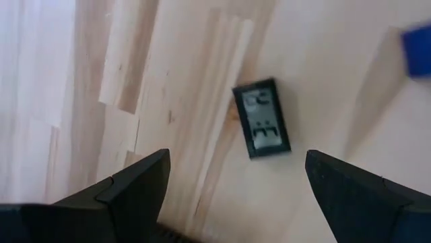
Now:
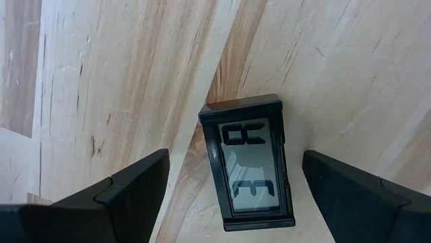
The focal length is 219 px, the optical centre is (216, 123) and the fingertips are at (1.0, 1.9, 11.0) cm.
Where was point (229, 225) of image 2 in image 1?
[253, 156]
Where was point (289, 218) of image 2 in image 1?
[287, 149]
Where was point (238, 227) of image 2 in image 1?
[258, 157]
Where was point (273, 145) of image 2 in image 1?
[273, 104]
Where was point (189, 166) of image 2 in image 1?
[226, 125]
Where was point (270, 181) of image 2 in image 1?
[274, 127]
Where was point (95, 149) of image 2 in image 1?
[171, 118]
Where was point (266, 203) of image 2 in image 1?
[273, 141]
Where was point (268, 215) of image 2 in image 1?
[274, 147]
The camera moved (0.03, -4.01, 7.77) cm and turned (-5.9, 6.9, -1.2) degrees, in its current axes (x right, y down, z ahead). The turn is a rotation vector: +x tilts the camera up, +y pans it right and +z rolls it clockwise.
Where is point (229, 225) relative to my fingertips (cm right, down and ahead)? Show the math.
Same point in image 1: (253, 156)
Lens distortion: small
Corrected for the turn = (253, 156) rotated by (5.9, -6.9, 1.2) degrees = (226, 133)
Parallax in y = 133 − 225 = -92 px
Pixels from centre = 133 − 123 = 10 px
Depth = (focal length × move down − pixels from centre × move ahead) / parallax = (219 × (-4.01) − 10 × 7.77) / (-92) = (-878.19 − 77.7) / (-92) = -955.89 / (-92) = 10.4 cm
Right of the camera = (x − centre x) × depth / focal length = (229 − 216) × 10.4 / 219 = 0.6 cm
Down from the camera = (y − centre y) × depth / focal length = (225 − 123) × 10.4 / 219 = 4.8 cm
Offset = (right, down, depth) − fingertips = (0.6, 4.8, 10.4) − (1.0, 1.9, 11.0) = (-0.4, 2.9, -0.6) cm
Between the fingers? no
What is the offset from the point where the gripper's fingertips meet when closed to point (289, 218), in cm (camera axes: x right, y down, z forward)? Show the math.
Same point in image 1: (287, 149)
Lens distortion: small
Corrected for the turn = (287, 149) rotated by (5.9, -6.9, 1.2) degrees = (258, 127)
Parallax in y = 127 − 218 = -91 px
Pixels from centre = 127 − 123 = 4 px
Depth = (focal length × move down − pixels from centre × move ahead) / parallax = (219 × (-4.01) − 4 × 7.77) / (-91) = (-878.19 − 31.08) / (-91) = -909.27 / (-91) = 10.0 cm
Right of the camera = (x − centre x) × depth / focal length = (289 − 216) × 10.0 / 219 = 3.3 cm
Down from the camera = (y − centre y) × depth / focal length = (218 − 123) × 10.0 / 219 = 4.3 cm
Offset = (right, down, depth) − fingertips = (3.3, 4.3, 10.0) − (1.0, 1.9, 11.0) = (2.3, 2.4, -1.0) cm
Between the fingers? no
